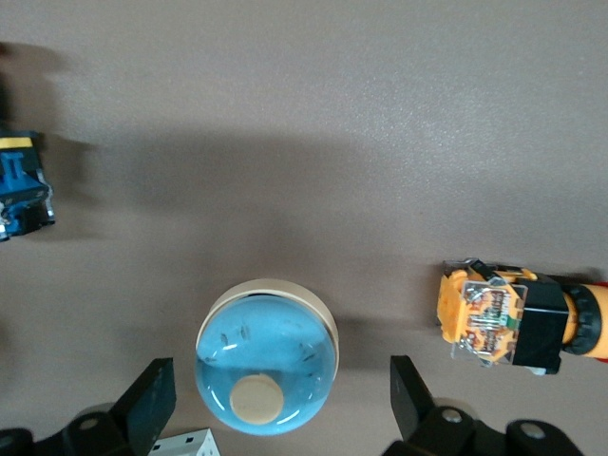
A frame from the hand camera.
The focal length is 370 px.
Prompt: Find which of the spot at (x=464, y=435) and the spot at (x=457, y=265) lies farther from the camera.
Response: spot at (x=457, y=265)

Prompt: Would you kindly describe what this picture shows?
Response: A glossy blue dome with a pale rim and a round cream knob sits on a plain grey surface between two black gripper fingers, with an orange-and-black device at the right and a blue-and-black device at the left edge.

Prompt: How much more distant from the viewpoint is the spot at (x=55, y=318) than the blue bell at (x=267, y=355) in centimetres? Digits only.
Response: 3.4

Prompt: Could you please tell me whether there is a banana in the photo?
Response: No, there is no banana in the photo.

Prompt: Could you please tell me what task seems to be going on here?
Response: Possibly reaching for a tabletop object

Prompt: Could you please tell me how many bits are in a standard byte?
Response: A standard byte has eight bits.

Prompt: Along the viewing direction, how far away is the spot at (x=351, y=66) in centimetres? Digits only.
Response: 14.7

